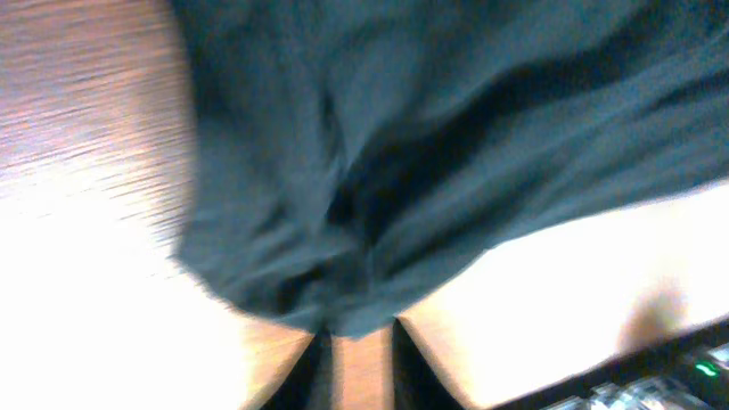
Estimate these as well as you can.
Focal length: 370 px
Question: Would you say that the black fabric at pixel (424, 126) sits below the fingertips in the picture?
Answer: no

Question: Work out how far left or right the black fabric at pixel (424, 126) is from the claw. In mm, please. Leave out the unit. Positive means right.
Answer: 24

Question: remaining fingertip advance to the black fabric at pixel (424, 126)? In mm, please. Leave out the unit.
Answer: 75

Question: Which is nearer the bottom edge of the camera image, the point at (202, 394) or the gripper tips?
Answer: the point at (202, 394)

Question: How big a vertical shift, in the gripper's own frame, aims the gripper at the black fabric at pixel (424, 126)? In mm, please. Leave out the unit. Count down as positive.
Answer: -36

